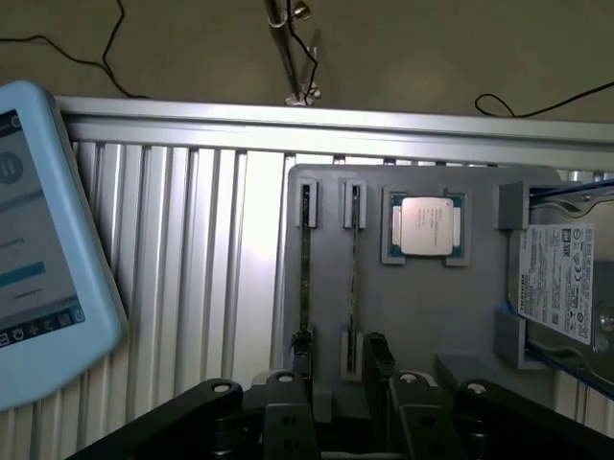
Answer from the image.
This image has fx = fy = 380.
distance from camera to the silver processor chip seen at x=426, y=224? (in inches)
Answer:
10.8 inches.
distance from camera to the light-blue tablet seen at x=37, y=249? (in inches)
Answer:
10.8 inches.
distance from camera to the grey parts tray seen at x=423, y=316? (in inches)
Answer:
11.3 inches.
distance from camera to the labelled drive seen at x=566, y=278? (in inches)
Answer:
8.1 inches.
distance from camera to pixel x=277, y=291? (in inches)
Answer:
11.9 inches.
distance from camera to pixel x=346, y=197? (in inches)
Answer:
10.7 inches.
